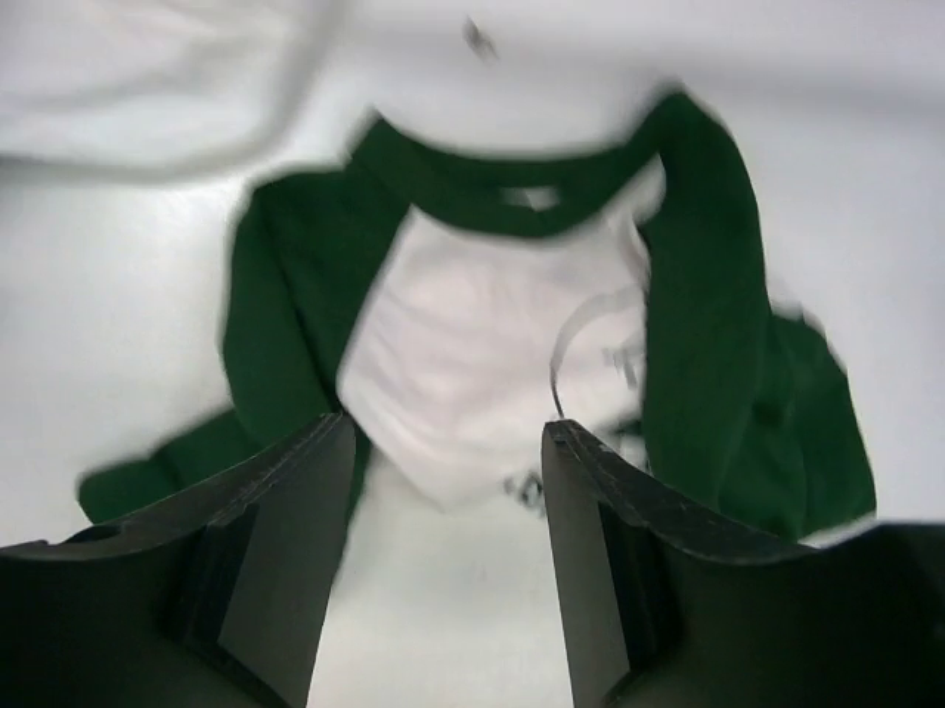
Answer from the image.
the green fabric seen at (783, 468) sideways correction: Right: 18 centimeters
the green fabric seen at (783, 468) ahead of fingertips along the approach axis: 7 centimeters
